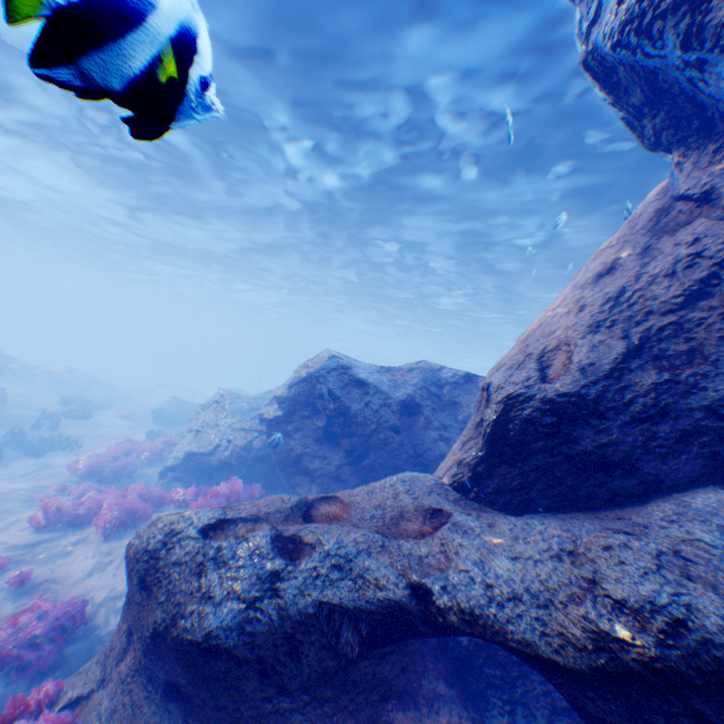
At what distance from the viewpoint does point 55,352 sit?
68812 millimetres

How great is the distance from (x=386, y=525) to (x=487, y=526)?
1.16m

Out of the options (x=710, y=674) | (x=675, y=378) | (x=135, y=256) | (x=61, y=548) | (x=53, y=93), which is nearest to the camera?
(x=710, y=674)

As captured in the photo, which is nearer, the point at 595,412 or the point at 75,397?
the point at 595,412

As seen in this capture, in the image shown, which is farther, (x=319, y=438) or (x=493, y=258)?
(x=493, y=258)

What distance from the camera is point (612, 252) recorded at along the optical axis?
4.80 m

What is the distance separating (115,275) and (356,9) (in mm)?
50346

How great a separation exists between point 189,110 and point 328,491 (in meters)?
4.66

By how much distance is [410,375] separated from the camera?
9.31 metres

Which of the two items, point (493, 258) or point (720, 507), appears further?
point (493, 258)

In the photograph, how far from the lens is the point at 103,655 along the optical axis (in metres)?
4.66

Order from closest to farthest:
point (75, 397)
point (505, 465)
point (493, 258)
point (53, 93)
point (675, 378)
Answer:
point (675, 378) → point (505, 465) → point (53, 93) → point (493, 258) → point (75, 397)

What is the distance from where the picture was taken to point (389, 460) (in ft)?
26.8

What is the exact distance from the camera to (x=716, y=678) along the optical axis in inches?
93.0

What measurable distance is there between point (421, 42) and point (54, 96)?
13524 millimetres

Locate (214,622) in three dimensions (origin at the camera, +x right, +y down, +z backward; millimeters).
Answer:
(-1362, 2406, -3340)

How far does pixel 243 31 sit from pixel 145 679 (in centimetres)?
1283

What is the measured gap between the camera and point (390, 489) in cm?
488

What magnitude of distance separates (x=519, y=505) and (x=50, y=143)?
2330cm

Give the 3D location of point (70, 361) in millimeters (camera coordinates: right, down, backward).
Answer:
(-44283, -86, -55031)

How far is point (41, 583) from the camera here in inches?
252

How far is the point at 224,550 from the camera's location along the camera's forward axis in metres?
3.88

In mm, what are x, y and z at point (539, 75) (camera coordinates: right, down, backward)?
(4237, -6864, -8664)
